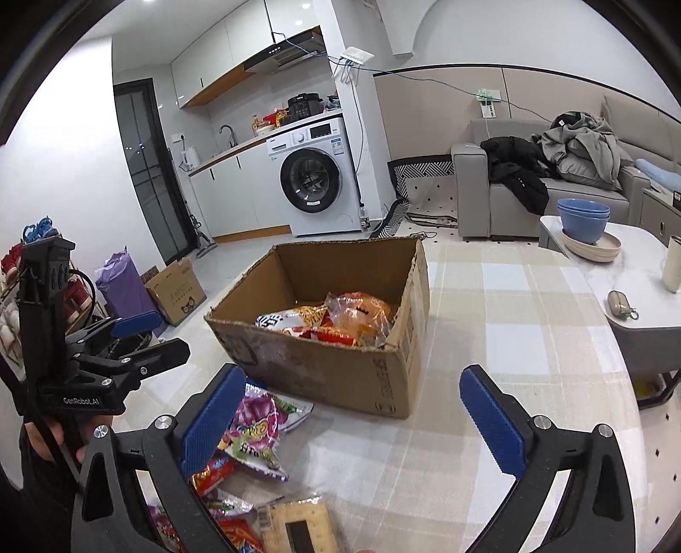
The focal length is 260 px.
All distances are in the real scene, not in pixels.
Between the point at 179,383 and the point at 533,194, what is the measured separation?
1.722 meters

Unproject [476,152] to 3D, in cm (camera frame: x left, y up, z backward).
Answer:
(-74.5, 85.5, -127.6)

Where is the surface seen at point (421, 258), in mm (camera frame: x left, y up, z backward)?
(-76, 39, -281)

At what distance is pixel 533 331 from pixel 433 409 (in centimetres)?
17.7

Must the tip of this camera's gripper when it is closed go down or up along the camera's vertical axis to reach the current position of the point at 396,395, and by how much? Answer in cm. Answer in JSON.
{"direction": "down", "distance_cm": 5.0}

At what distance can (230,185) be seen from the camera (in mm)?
2347

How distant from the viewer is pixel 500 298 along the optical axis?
35.0 cm

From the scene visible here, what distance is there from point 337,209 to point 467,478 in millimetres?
2150

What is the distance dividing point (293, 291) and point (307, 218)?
1975mm

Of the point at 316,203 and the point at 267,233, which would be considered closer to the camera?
the point at 316,203

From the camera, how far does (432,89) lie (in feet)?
5.540

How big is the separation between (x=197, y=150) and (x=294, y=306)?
3.205 metres

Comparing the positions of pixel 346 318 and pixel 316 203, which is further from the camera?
pixel 316 203

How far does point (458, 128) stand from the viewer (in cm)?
184.4

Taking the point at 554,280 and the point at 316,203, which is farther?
the point at 316,203

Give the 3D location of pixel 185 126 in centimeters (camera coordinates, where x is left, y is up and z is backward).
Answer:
(199.9, 200.9, -215.5)

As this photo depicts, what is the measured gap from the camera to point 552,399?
0.200 metres

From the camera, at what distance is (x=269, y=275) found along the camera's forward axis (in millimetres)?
363

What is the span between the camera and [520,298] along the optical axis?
34.0cm

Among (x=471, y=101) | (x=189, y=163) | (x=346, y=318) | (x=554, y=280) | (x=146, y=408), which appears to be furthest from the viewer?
(x=189, y=163)

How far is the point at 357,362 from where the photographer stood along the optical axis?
0.629 ft

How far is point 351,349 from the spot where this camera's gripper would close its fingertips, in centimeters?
5.6

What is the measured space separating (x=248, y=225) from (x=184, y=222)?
0.888 meters

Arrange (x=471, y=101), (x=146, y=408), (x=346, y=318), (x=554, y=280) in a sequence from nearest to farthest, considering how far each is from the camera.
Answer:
(x=346, y=318)
(x=146, y=408)
(x=554, y=280)
(x=471, y=101)

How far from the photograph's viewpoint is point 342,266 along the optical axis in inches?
13.99

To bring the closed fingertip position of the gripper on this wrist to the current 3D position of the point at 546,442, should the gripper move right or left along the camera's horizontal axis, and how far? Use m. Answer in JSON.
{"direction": "right", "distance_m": 0.057}

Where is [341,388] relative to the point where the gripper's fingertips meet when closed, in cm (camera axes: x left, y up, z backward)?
(1.0, -4.9, -9.7)
